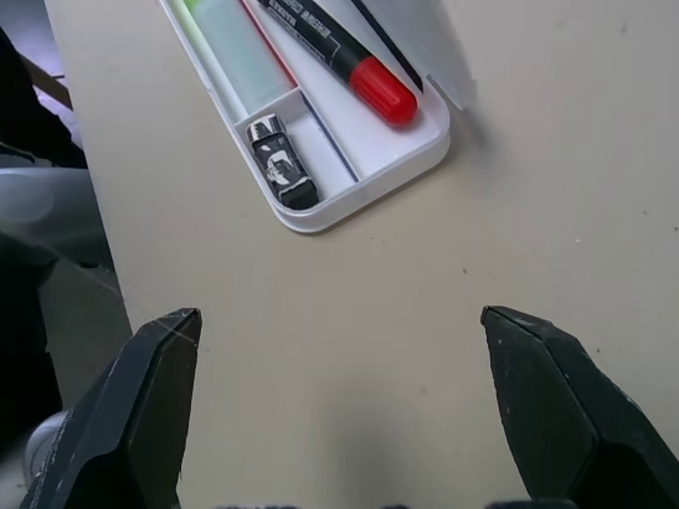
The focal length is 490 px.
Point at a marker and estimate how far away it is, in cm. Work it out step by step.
Location: (303, 18)
Endpoints: (329, 67), (355, 39)
Apparent size = √((355 - 329)² + (67 - 39)²) = 38 px
True size ≈ 1.7 cm
Depth = focal length · true size / apparent size = 490 · 1.7 / 38 = 21.9 cm
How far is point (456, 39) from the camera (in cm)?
22.7
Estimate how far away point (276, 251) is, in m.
0.218
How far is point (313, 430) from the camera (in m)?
0.189
